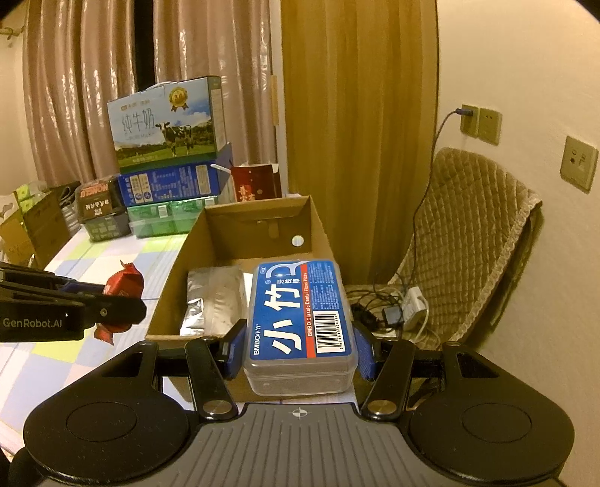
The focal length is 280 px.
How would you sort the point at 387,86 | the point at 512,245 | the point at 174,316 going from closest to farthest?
the point at 174,316, the point at 512,245, the point at 387,86

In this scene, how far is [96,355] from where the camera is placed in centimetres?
37.3

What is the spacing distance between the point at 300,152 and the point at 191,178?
1.150ft

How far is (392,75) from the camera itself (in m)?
0.697

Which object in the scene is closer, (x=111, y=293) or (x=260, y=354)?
(x=260, y=354)

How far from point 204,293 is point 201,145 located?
15.49 inches

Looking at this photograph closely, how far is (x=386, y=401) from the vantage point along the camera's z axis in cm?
5.9

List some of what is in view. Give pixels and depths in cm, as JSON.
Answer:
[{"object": "silver foil pouch", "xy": [213, 296], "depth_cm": 35.4}]

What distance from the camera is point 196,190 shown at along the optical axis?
648 millimetres

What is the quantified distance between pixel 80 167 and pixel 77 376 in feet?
5.576

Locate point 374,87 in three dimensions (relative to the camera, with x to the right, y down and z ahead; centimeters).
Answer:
(22.8, -52.1, 71.6)

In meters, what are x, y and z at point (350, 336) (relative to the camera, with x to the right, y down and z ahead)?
(0.023, 0.034, 0.119)

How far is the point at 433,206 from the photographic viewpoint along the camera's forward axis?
0.795 metres

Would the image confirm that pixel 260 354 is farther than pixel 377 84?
No

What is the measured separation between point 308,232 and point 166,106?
0.436 m

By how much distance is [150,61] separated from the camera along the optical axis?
1.193 metres

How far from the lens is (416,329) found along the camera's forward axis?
0.789 metres

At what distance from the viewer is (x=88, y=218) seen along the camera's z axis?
0.637m
